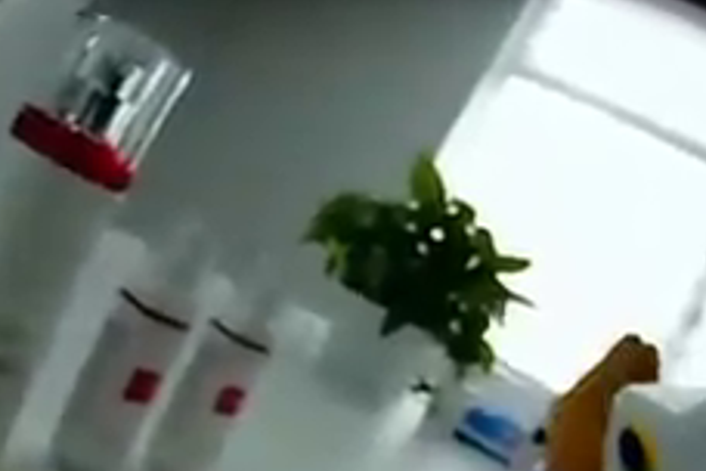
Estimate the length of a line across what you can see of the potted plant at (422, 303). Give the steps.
Physical size ≈ 30.8 cm
Opposite edges: (386, 198), (446, 374)
Size in pixels = √((446 − 386)² + (374 − 198)²) = 186 px
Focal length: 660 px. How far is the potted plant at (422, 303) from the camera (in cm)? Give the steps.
Depth = focal length × physical size / size in pixels = 660 × 30.8 / 186 = 109.3 cm
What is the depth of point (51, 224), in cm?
22.0
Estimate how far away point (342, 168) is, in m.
2.796
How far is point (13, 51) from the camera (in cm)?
242.1
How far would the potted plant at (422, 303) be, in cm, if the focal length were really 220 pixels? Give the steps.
Depth = focal length × physical size / size in pixels = 220 × 30.8 / 186 = 36.4 cm
